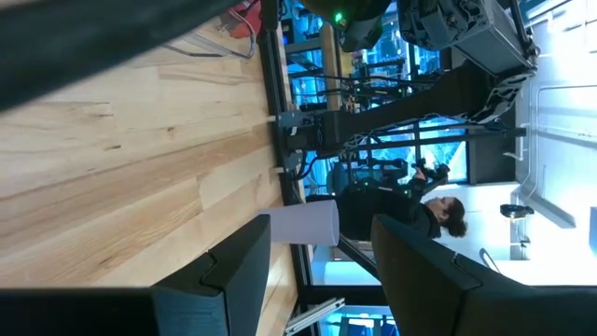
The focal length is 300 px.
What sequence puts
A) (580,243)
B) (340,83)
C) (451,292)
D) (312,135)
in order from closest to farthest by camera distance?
(451,292) < (312,135) < (340,83) < (580,243)

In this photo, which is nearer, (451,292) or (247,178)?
(451,292)

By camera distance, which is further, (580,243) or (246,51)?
(580,243)

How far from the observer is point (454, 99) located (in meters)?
0.434

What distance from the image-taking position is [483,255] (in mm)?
4373

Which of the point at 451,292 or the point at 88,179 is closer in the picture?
the point at 451,292

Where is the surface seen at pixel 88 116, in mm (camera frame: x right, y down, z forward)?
(-163, -42, 229)

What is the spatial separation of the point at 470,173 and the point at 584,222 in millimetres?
1421

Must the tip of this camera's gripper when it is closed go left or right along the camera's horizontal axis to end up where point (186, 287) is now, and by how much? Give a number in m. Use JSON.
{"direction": "left", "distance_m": 0.032}

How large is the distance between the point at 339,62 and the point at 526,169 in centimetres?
364.2

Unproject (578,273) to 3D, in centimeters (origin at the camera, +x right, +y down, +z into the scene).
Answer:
(290.8, 107.6, 312.6)

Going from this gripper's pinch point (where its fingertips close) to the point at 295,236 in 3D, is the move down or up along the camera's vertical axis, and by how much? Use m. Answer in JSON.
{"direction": "down", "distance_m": 0.090}

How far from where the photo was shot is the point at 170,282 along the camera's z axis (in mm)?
60

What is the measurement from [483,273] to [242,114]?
1.561 ft

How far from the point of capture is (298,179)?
2.242 ft

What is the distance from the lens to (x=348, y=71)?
82.85 inches

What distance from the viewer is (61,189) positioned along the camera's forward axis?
20.5 centimetres

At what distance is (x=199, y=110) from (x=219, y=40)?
13.7 cm

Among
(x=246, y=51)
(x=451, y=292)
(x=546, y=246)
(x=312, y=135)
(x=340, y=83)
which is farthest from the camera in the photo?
(x=546, y=246)

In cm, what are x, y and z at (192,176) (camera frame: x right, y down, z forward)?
(-12.6, 0.7, 35.3)

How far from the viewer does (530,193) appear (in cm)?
402.4

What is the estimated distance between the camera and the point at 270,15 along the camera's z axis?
477 millimetres

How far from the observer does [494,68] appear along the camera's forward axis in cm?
33.3

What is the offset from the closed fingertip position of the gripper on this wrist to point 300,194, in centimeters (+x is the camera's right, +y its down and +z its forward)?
(-0.9, 3.6, 59.5)

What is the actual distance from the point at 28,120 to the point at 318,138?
19.38 inches

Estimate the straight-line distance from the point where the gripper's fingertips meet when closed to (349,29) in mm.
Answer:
173

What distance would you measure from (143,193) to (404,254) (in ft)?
0.856
